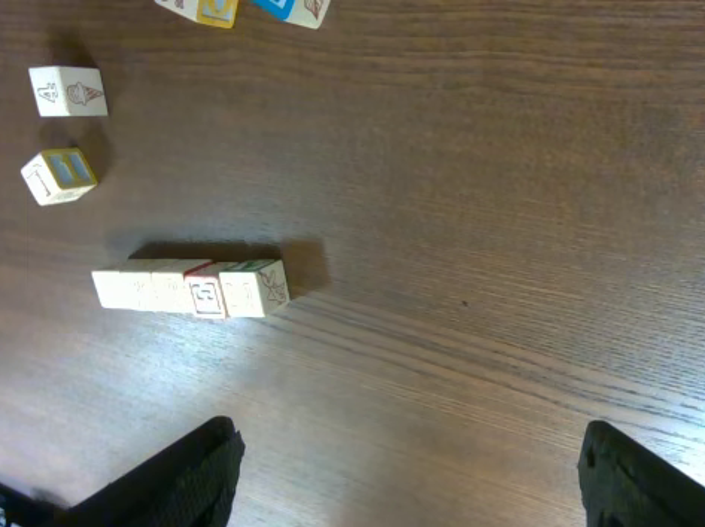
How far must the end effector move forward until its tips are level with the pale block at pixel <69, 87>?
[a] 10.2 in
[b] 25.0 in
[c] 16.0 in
[a] 10.2 in
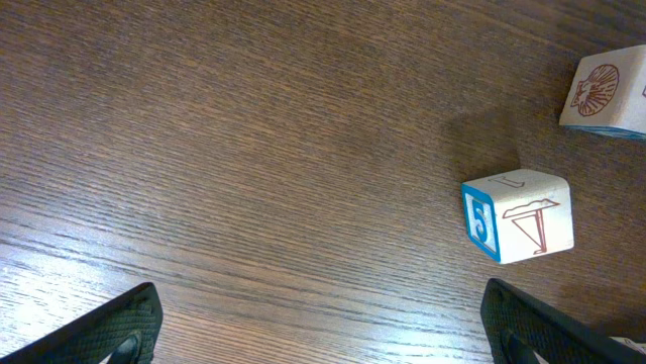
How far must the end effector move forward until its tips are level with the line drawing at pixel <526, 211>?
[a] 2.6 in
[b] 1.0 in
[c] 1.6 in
[c] 1.6 in
